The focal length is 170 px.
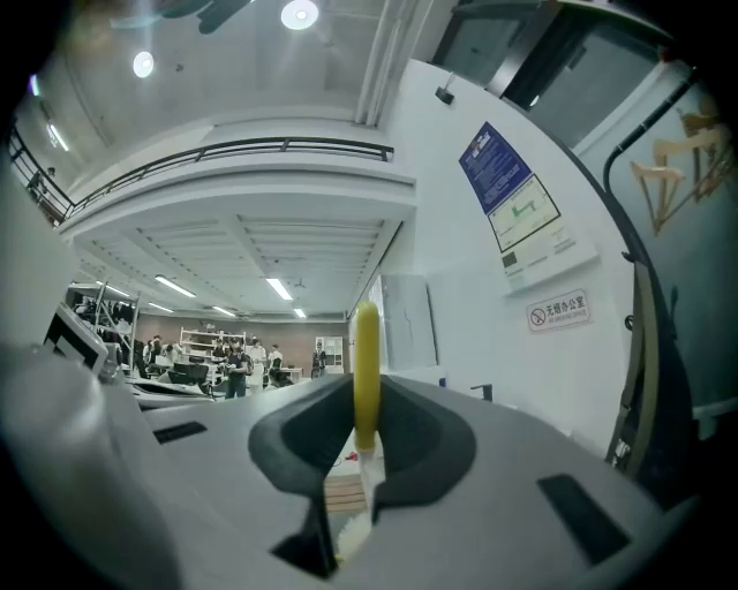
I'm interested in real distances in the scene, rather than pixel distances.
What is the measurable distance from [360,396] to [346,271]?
333.8 cm

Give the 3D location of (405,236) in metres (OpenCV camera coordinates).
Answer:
(0.371, -0.579, 1.777)

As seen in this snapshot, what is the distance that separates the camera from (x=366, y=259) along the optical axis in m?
2.99

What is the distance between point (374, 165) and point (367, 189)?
0.27m

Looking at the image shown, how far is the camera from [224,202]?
1.21 m

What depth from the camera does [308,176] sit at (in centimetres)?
134.0

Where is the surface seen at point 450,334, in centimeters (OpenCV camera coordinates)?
(51.1, 27.7, 103.8)

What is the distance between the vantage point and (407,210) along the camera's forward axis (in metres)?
1.55

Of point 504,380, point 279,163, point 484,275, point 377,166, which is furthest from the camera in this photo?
point 377,166

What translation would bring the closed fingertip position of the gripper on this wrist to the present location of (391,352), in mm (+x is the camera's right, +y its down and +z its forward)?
(144, 339, 979)

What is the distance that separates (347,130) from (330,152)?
919 mm

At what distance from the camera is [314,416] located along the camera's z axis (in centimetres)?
6.7

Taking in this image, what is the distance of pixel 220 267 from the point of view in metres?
2.72

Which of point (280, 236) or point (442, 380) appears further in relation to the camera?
point (280, 236)

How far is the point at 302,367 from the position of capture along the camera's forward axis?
208.26 inches

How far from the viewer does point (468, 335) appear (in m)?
0.88

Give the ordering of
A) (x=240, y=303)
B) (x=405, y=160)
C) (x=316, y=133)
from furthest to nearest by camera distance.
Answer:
(x=240, y=303) > (x=316, y=133) > (x=405, y=160)

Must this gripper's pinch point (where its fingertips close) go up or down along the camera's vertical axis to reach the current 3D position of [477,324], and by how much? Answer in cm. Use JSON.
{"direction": "down", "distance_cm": 12.1}

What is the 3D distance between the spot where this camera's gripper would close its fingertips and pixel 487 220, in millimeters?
963

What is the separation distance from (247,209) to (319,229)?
0.96m

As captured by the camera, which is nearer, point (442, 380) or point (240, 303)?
point (442, 380)

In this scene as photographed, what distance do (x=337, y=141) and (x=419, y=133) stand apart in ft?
3.87

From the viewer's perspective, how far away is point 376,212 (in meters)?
1.58

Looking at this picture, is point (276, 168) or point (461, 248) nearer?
point (461, 248)

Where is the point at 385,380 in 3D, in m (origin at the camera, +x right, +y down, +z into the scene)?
(0.009, 0.052, 0.095)

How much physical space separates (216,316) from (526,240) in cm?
767.2

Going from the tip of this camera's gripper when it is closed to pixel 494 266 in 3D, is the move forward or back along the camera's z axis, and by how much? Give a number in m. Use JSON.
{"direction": "forward", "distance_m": 0.599}
